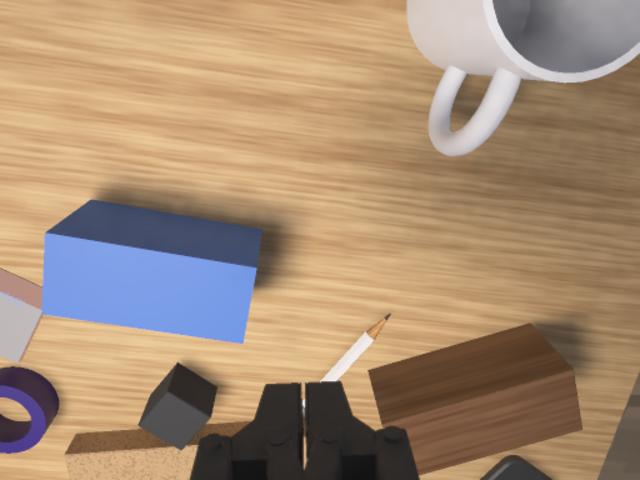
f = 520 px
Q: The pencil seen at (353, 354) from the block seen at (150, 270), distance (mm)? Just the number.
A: 137
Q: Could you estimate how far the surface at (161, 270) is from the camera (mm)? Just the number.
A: 238
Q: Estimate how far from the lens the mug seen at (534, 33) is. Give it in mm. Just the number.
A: 249
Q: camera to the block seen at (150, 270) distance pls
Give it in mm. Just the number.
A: 238
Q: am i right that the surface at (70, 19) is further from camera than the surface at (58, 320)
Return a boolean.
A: False
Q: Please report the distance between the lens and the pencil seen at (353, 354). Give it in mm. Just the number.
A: 316
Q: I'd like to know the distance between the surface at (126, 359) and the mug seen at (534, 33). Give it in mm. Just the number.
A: 288
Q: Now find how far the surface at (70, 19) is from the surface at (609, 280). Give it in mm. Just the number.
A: 334
